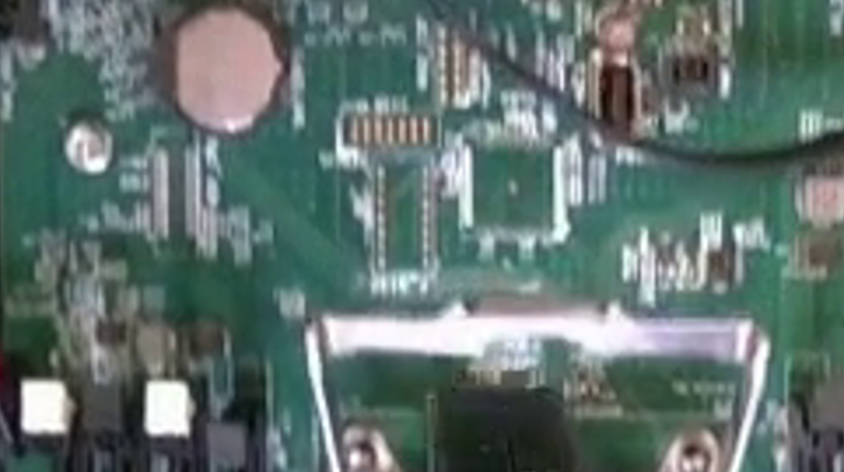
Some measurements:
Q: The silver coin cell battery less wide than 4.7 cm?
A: Yes.
